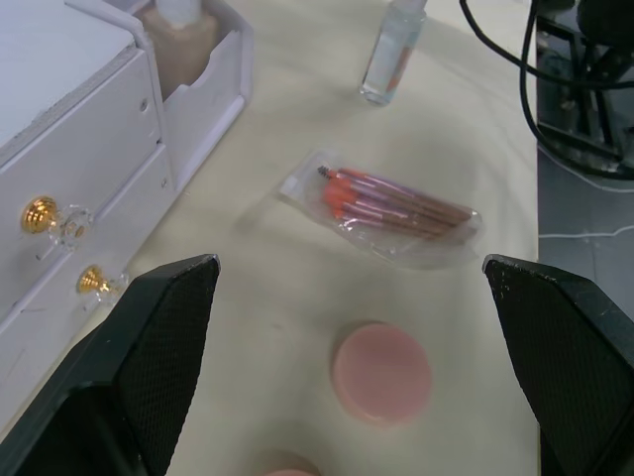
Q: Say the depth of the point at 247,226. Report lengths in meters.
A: approx. 0.265 m
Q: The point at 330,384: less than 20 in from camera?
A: yes
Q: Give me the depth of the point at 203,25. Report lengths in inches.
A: approx. 9.6 in
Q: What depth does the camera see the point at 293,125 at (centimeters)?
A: approx. 32.7 cm
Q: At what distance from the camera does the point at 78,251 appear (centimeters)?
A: approx. 16.9 cm
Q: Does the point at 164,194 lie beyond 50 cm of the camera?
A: no
